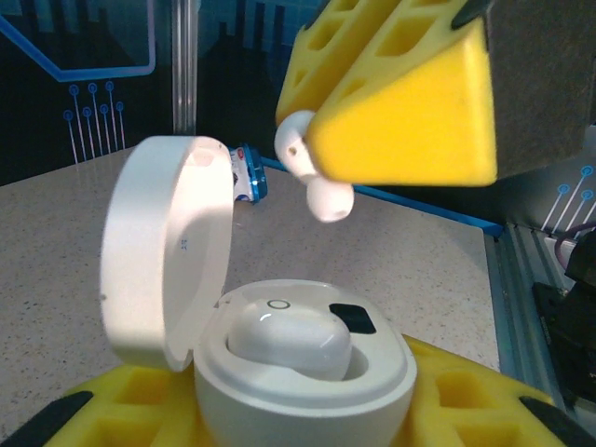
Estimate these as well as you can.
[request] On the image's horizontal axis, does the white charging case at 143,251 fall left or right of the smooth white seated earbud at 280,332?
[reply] left
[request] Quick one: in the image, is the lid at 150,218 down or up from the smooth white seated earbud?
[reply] up
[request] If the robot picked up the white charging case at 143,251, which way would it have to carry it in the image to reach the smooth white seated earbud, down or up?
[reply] down
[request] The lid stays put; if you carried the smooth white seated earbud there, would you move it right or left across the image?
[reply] left
